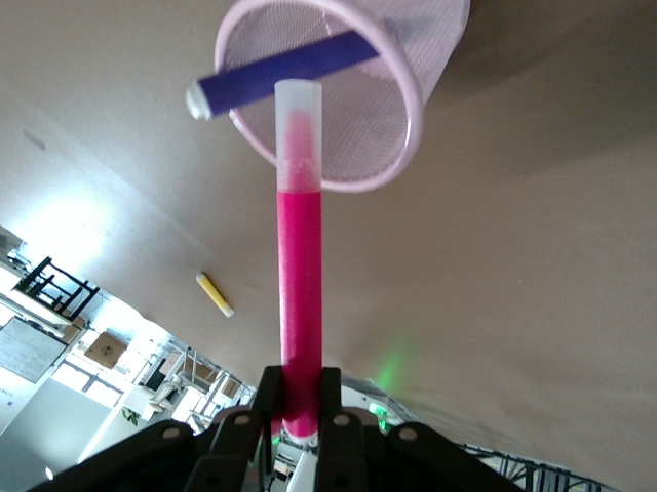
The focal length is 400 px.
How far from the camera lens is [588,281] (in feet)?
0.952

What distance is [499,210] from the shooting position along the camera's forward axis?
274mm

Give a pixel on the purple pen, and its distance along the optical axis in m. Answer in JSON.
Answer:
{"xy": [288, 70], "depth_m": 0.149}

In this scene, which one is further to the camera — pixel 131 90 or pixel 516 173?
pixel 131 90

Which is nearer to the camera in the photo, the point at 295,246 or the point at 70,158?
the point at 295,246

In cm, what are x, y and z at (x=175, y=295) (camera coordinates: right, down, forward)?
(-31.8, 9.8, 80.8)

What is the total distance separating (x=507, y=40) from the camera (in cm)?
19.2

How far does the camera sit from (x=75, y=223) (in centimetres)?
71.5

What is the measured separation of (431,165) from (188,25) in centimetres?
19.1

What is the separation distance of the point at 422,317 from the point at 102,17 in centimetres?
39.9

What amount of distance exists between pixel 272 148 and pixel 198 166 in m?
0.243

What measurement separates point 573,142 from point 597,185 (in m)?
0.033

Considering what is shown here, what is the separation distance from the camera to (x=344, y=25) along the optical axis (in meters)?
0.166

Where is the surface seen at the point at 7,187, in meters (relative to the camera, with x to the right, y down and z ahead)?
(-0.591, -0.111, 0.718)

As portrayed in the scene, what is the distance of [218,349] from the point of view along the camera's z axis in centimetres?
103.7

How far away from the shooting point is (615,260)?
26.6 centimetres

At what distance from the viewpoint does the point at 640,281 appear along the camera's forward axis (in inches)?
10.62
